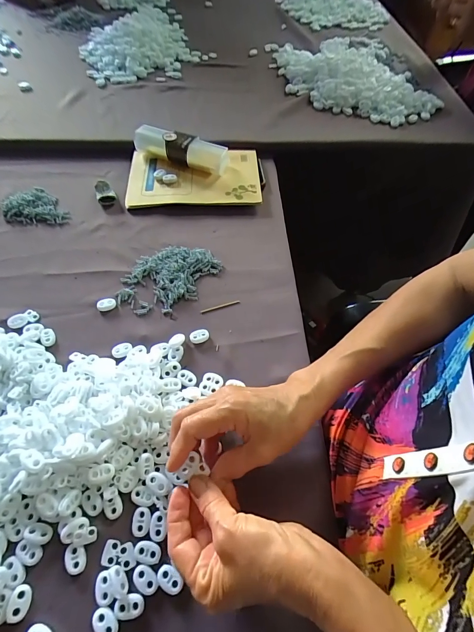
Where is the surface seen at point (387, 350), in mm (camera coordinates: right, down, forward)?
(141, 32, 314)

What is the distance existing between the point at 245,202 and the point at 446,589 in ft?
1.561

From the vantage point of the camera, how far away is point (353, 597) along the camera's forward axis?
0.674 feet

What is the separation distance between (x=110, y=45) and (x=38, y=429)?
851 mm

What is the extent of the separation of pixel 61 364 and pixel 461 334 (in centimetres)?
38.0

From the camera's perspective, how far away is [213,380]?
359 millimetres

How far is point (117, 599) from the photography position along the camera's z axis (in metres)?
0.262

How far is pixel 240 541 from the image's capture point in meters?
0.217

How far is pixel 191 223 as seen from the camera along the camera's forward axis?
19.71 inches

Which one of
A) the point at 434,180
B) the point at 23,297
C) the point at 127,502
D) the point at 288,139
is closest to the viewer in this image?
the point at 127,502

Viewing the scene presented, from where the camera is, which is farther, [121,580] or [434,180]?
[434,180]

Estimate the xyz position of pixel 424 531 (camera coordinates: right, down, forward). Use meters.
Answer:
(0.119, 0.137, 0.212)

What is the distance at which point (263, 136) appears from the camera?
23.27 inches

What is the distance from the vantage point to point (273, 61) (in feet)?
2.557

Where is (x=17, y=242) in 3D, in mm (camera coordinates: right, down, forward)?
(-311, -104, 472)

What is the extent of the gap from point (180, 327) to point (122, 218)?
0.219 meters

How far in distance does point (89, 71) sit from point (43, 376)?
2.425 feet

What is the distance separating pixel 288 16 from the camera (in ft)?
3.027

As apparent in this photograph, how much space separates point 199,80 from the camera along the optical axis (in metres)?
0.723

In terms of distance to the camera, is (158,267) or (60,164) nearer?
(158,267)

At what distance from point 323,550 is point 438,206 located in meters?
0.741

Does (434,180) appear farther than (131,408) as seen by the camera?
Yes

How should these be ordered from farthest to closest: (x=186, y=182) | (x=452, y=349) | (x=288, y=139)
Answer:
(x=288, y=139), (x=186, y=182), (x=452, y=349)
